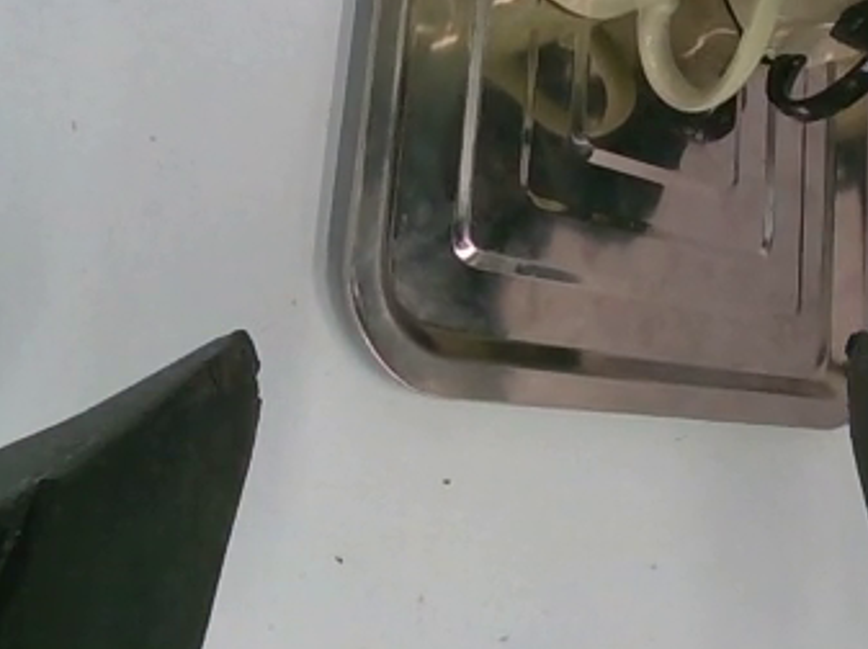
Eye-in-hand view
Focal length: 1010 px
If a curtain were drawn across the photo starting from the left edge, would the tray at x=673, y=263 be hidden before the centre is? no
With x increasing rightward, is the step dx from the image centre to the handle at x=663, y=70 positive? yes
